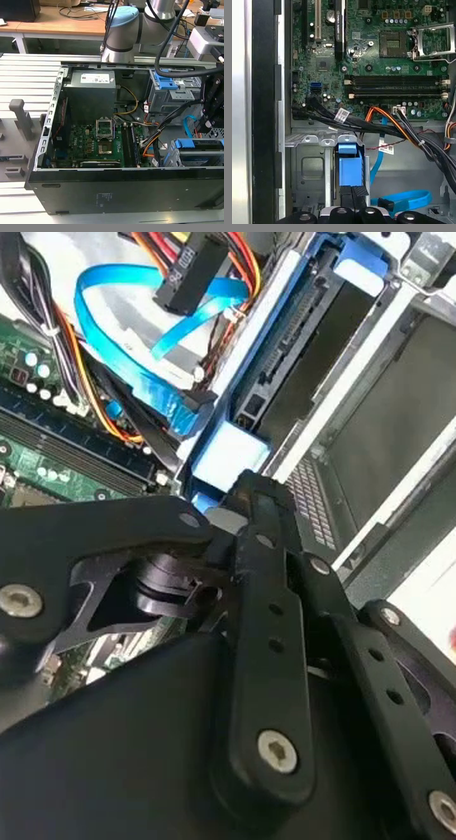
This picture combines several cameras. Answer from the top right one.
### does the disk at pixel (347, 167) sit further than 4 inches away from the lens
yep

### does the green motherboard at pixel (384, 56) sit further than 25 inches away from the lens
nope

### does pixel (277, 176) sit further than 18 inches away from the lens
nope

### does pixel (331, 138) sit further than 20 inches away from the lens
nope

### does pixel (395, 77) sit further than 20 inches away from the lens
nope

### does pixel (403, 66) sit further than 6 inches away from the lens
yep

